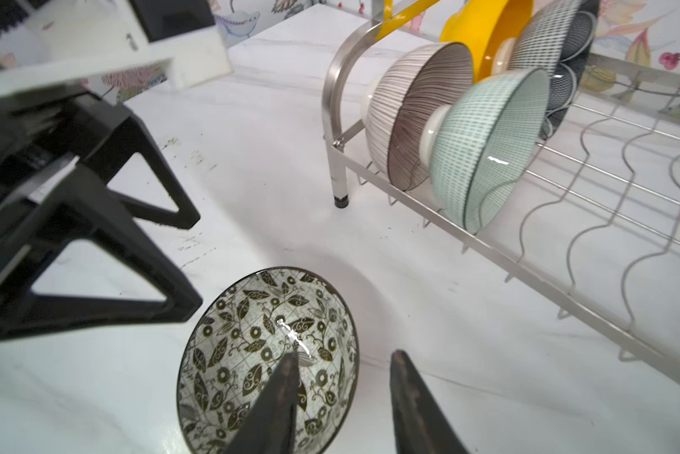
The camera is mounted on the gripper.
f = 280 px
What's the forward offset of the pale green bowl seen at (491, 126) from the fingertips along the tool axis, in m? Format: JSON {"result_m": 0.100}
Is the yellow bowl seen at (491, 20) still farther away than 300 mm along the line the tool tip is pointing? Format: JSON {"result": false}
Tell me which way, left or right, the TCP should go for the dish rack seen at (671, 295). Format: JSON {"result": "right"}
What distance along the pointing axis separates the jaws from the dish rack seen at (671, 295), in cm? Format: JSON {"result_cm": 11.0}
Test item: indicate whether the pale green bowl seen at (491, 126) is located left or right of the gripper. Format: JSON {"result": "right"}
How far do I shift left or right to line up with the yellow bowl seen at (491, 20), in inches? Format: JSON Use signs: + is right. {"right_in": 5.1}
